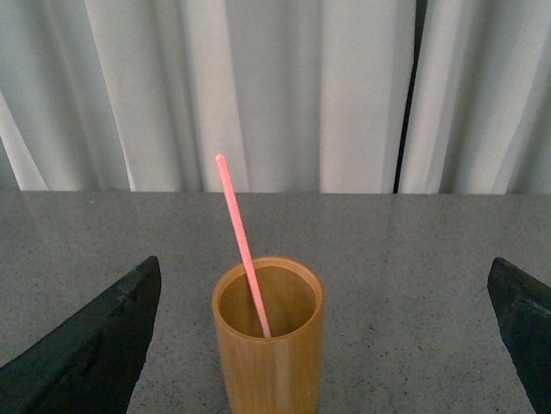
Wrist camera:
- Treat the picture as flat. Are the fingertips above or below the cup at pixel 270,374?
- In the picture, the fingertips are above the cup at pixel 270,374.
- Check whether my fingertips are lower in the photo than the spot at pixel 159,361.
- No.
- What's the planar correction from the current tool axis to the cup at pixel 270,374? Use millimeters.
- The sideways and vertical offset from the gripper's axis to the cup at pixel 270,374 is 17 millimeters to the left and 181 millimeters down.
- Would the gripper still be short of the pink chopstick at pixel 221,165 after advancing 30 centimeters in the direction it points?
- no
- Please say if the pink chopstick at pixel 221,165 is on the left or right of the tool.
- Looks like left.
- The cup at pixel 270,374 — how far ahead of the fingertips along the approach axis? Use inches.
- 3.6 inches forward.
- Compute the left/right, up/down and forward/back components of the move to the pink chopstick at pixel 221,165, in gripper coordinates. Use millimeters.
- Shift 56 millimeters to the left, 74 millimeters down and 192 millimeters forward.
